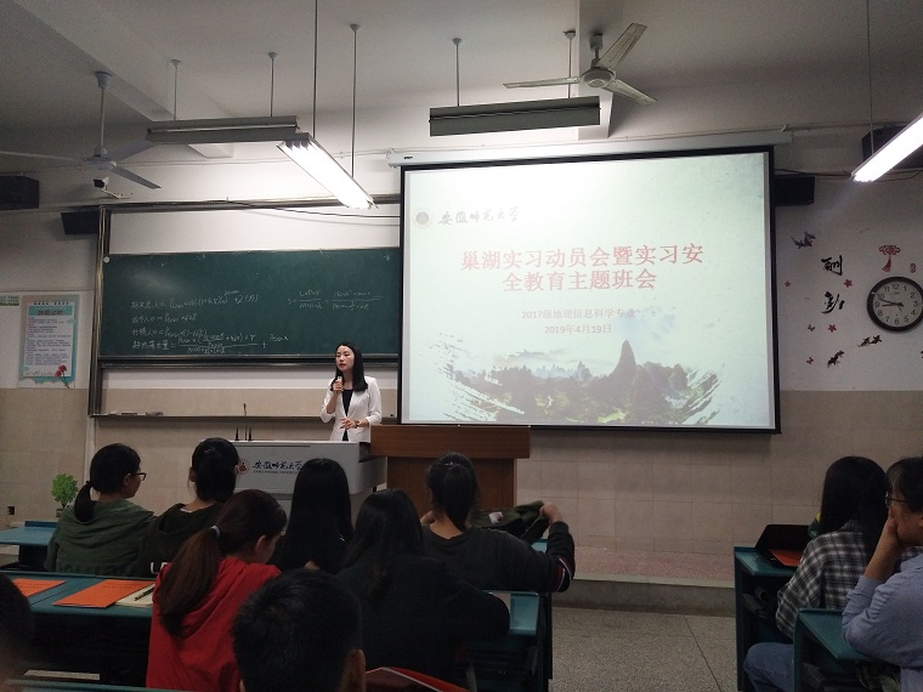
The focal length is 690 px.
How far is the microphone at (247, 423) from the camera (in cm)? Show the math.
Edges: (246, 403), (249, 441)
Physical size across the view ≈ 28.6 cm
Size in pixels = √((249 - 246)² + (441 - 403)²) = 38 px
Depth = focal length × physical size / size in pixels = 690 × 28.6 / 38 = 519.3 cm
